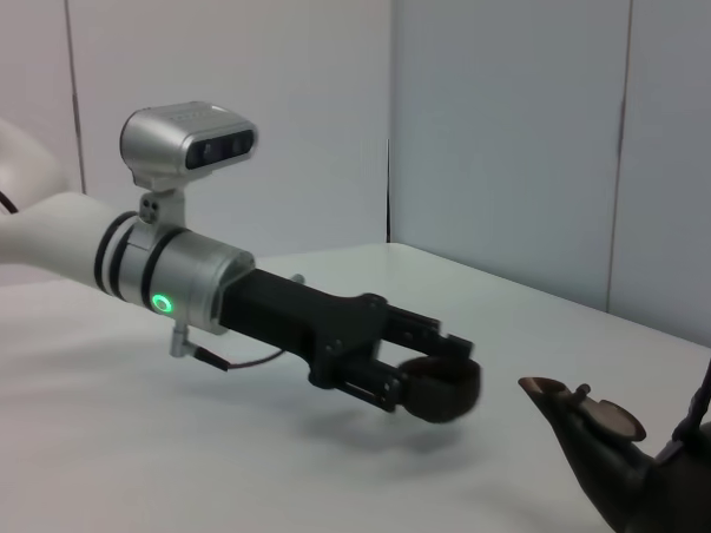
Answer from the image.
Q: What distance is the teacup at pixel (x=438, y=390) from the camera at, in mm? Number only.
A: 385
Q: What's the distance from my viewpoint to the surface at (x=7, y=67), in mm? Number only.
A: 748
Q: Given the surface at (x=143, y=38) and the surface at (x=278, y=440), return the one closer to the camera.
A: surface at (x=278, y=440)
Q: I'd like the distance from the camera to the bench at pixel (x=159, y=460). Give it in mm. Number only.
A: 414
